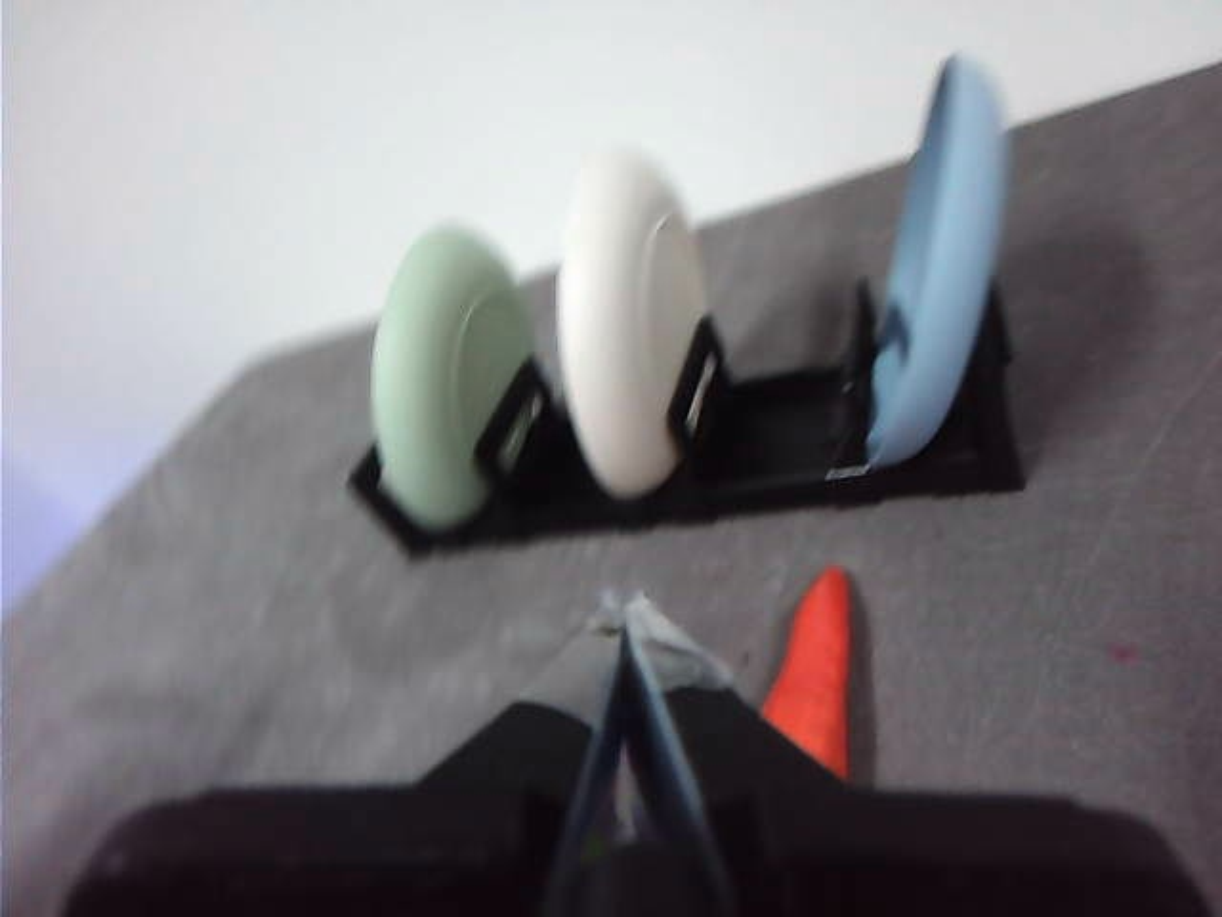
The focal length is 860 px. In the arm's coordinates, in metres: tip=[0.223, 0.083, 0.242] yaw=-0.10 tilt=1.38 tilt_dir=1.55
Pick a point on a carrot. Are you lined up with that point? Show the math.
Carrot: at (816, 665)
Where the gripper would land if lowered vertically: below the picture
Error right in the picture ≈ 0.009 m
Error up in the picture ≈ 0.161 m
Picture right, in the arm's axes = (cos(yaw), sin(yaw)) = (cos(-0.10), sin(-0.10)) = (0.995, -0.100)
Picture up, in the arm's axes = (-sin(yaw), cos(yaw)) = (0.100, 0.995)
Move = error right · picture right + error up · picture up = 0.009 · (0.995, -0.100) + 0.161 · (0.100, 0.995) = (0.025, 0.159) m
Target = tip + move = (0.223, 0.083) + (0.025, 0.159) = (0.248, 0.242) m
Length of the move = √(0.025² + 0.159²) = 0.161 m
Lined up (within 0.02 m)? 0.161 ≥ 0.02, so no
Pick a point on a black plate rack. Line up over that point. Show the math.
Black plate rack: at (764, 449)
Where the gripper would land if lowered vertically: below the picture
Error right in the picture ≈ 0.009 m
Error up in the picture ≈ 0.344 m
Picture right, in the arm's axes = (cos(yaw), sin(yaw)) = (cos(-0.10), sin(-0.10)) = (0.995, -0.100)
Picture up, in the arm's axes = (-sin(yaw), cos(yaw)) = (0.100, 0.995)
Move = error right · picture right + error up · picture up = 0.009 · (0.995, -0.100) + 0.344 · (0.100, 0.995) = (0.043, 0.341) m
Target = tip + move = (0.223, 0.083) + (0.043, 0.341) = (0.266, 0.424) m
Length of the move = √(0.043² + 0.341²) = 0.344 m
Lined up before moving (within 0.02 m)? 0.344 ≥ 0.02, so no
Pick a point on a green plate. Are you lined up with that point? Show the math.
Green plate: at (443, 392)
Where the gripper would land if lowered vertically: below the picture
Error right in the picture ≈ -0.149 m
Error up in the picture ≈ 0.330 m
Picture right, in the arm's axes = (cos(yaw), sin(yaw)) = (cos(-0.10), sin(-0.10)) = (0.995, -0.100)
Picture up, in the arm's axes = (-sin(yaw), cos(yaw)) = (0.100, 0.995)
Move = error right · picture right + error up · picture up = -0.149 · (0.995, -0.100) + 0.330 · (0.100, 0.995) = (-0.115, 0.343) m
Target = tip + move = (0.223, 0.083) + (-0.115, 0.343) = (0.108, 0.426) m
Length of the move = √((-0.115)² + 0.343²) = 0.362 m
Lined up (within 0.02 m)? 0.362 ≥ 0.02, so no
